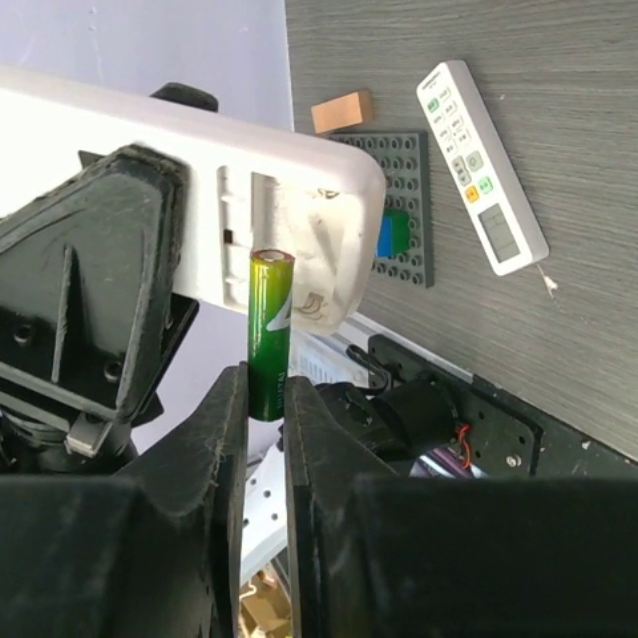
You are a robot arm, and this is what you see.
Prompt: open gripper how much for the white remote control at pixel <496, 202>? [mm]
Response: That'd be about 36mm.

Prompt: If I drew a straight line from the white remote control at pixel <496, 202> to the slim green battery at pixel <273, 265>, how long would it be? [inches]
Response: approx 12.0in

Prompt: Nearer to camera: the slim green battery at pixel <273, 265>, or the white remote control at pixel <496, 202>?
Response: The slim green battery is closest.

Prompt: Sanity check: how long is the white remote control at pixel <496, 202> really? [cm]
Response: It comes to about 14.9cm.

